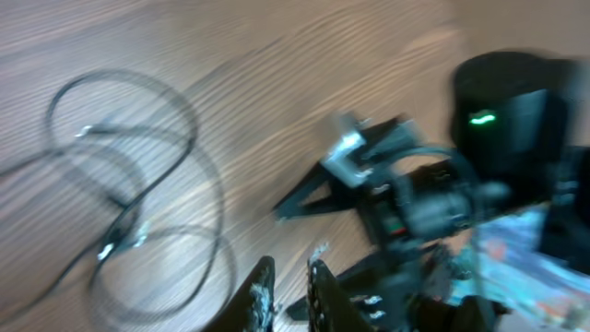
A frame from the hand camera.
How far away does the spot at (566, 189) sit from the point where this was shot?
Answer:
Around 19.3 cm.
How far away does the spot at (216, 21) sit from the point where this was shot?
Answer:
Around 41.1 cm.
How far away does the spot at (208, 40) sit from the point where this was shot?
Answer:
Around 40.3 cm.
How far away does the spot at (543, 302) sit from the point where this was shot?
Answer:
Around 101.3 cm.
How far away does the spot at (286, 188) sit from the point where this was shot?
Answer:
Around 43.9 cm.
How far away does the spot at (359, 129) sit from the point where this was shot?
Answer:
Around 18.7 cm.
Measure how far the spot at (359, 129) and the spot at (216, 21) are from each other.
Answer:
Around 32.2 cm.
